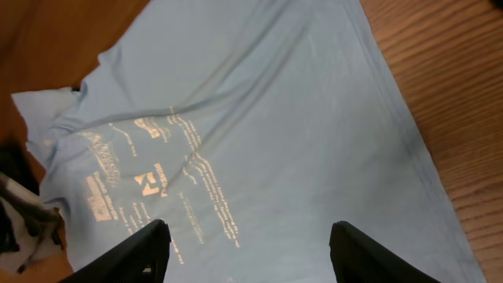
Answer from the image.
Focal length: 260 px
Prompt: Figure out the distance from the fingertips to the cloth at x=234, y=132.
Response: 24.2 cm

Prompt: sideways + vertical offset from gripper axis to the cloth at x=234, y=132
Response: 2.0 cm to the left and 5.7 cm down

